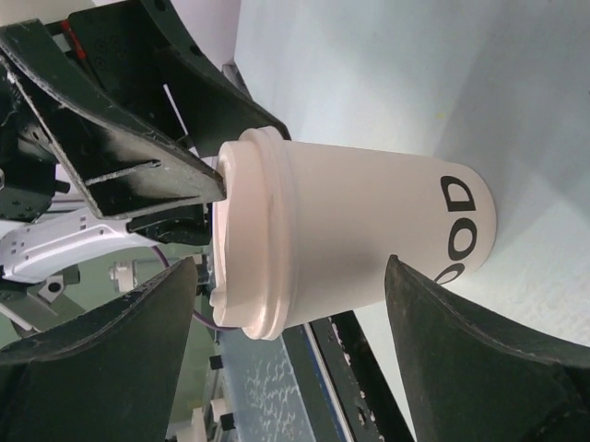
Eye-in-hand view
So how far away from us is the point at (305, 406) in this picture? No need to be exact.
Answer: 404 millimetres
If you measured from the camera, would the point at (493, 34) or the point at (7, 161) be closer?
Answer: the point at (493, 34)
Find the distance between the point at (66, 382) and the camera. No need to be exact.
Answer: 63 millimetres
Of the two, the point at (276, 138) and the point at (163, 105), which is closest to the camera?
Answer: the point at (276, 138)
